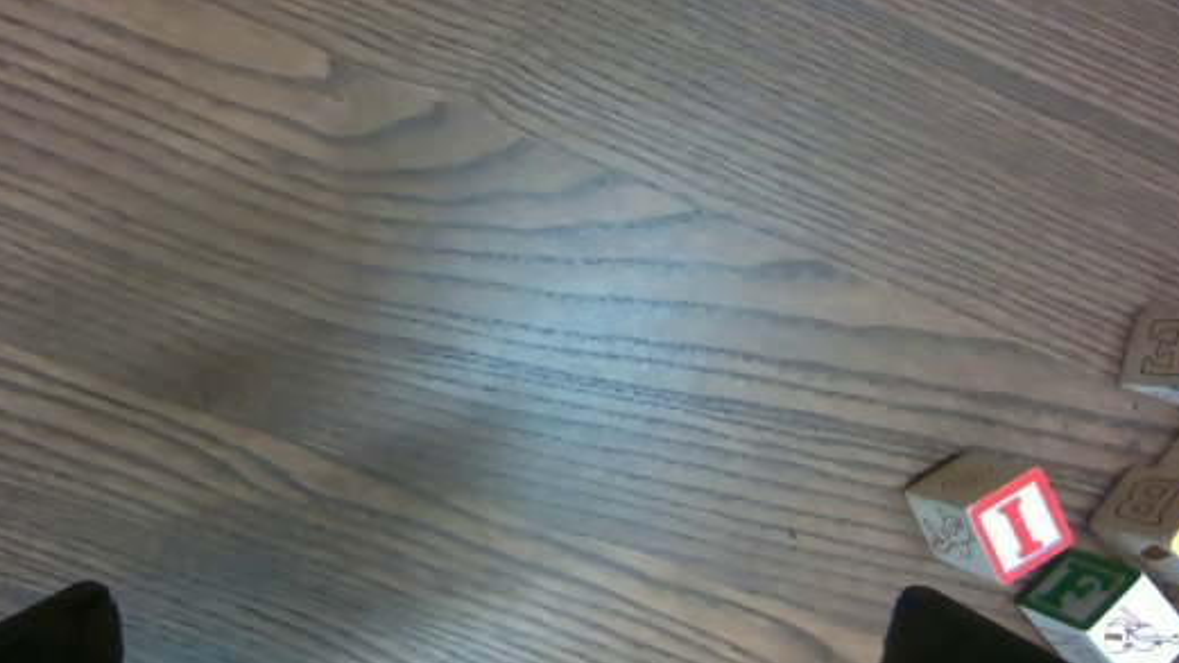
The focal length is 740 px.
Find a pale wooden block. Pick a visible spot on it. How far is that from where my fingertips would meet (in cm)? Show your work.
Where the fingertips would meet: pixel (483, 626), depth ≈ 9.5 cm
Pale wooden block: pixel (983, 501), depth ≈ 23.5 cm
Forward = object depth - fingertip depth = 23.5 - 9.5 = 14.0 cm
Right of the fingertips ≈ 16.0 cm
Down from the fingertips ≈ 1.0 cm
Distance = sqrt(forward^2 + right^2 + down^2) = sqrt(14.0^2 + 16.0^2 + 1.0^2) = 21.3 cm
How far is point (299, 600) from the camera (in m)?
0.240
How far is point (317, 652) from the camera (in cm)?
24.1
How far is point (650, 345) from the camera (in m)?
0.252
